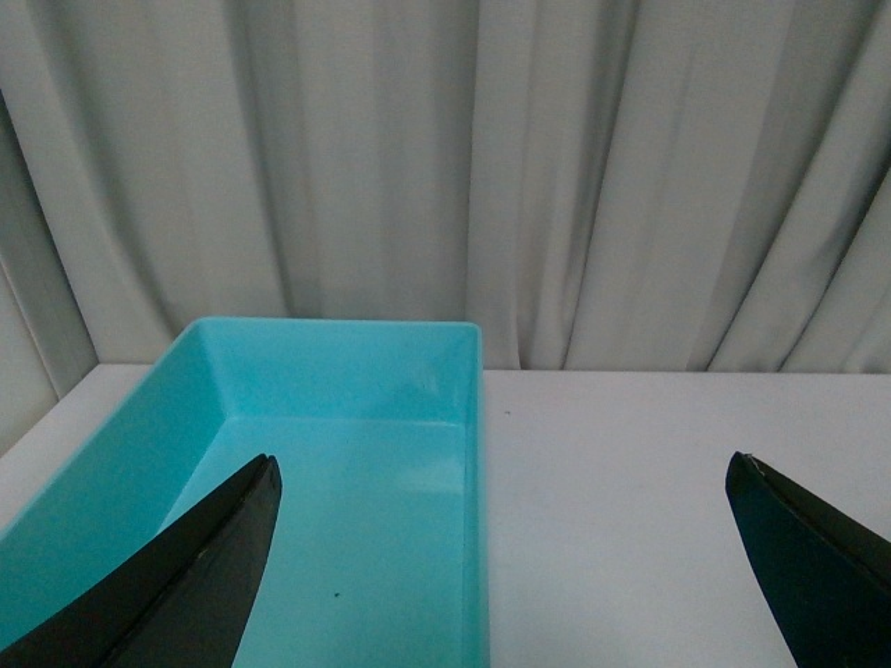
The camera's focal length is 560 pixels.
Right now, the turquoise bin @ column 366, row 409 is 40.9 centimeters from the gripper tips.
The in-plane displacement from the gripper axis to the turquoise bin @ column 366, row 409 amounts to 7.9 centimeters to the left and 23.4 centimeters down.
